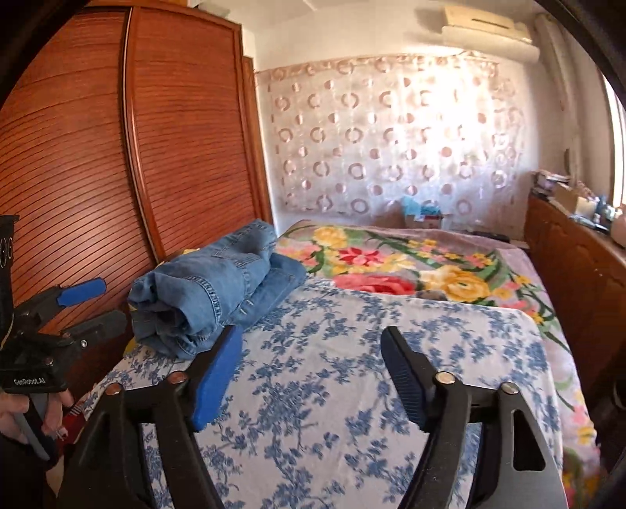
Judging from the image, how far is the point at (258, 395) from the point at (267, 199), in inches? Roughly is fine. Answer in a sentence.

Going straight from the point at (258, 395) to the point at (267, 199) covers 52 inches.

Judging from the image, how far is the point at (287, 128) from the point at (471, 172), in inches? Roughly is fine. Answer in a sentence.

Going straight from the point at (287, 128) to the point at (471, 172) covers 64 inches.

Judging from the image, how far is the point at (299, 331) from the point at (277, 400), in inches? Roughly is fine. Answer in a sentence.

Going straight from the point at (299, 331) to the point at (277, 400) covers 5 inches.

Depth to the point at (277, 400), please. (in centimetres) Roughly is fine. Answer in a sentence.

The point at (277, 400) has a depth from the camera of 27 centimetres.

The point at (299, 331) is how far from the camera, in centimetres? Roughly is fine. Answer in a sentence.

The point at (299, 331) appears at a camera distance of 38 centimetres.

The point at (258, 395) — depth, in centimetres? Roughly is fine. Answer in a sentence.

The point at (258, 395) sits 28 centimetres from the camera.

